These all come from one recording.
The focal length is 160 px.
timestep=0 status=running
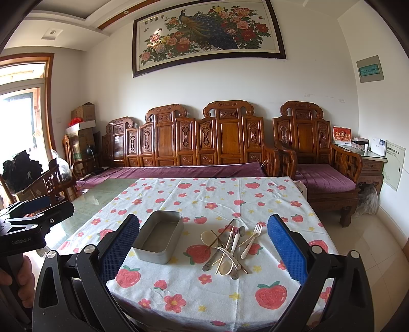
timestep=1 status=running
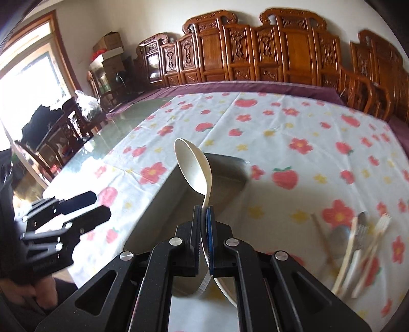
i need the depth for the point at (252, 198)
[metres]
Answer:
0.247
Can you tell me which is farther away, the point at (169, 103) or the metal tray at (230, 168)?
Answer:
point at (169, 103)
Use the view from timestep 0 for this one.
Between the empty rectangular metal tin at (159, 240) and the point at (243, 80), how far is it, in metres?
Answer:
1.603
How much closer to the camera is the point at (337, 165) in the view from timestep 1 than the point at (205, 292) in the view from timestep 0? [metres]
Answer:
0.062
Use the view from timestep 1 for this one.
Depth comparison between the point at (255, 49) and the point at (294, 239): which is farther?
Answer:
point at (255, 49)
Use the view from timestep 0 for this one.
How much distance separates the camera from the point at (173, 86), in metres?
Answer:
1.569
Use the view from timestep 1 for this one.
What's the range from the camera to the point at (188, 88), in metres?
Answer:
1.176
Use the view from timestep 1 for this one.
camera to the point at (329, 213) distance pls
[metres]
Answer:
0.186
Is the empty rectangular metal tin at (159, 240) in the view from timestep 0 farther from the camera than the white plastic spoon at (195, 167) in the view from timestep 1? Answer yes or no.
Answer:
Yes
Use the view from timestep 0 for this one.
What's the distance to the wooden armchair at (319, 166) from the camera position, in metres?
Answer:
1.248
